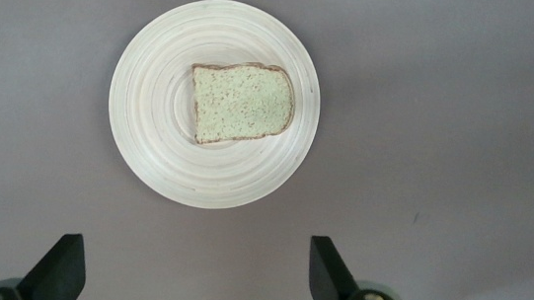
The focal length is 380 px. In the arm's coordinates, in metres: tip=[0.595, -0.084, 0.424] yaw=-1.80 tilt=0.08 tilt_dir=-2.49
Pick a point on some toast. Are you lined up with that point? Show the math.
Toast: at (241, 102)
Going straight down, the gripper lands at: (197, 118)
Gap right in the image ≈ 0.066 m
Gap up in the image ≈ 0.022 m
Image right, in the arm's axes = (cos(yaw), sin(yaw)) = (cos(-1.80), sin(-1.80)) = (-0.227, -0.974)
Image up, in the arm's axes = (-sin(yaw), cos(yaw)) = (0.974, -0.227)
Move = gap right · image right + gap up · image up = 0.066 · (-0.227, -0.974) + 0.022 · (0.974, -0.227) = (0.006, -0.069) m
New position = tip + move = (0.595, -0.084) + (0.006, -0.069) = (0.601, -0.153) m
Distance to move = √(0.006² + (-0.069)²) = 0.069 m
Lined up (within 0.02 m)? 0.069 ≥ 0.02, so no
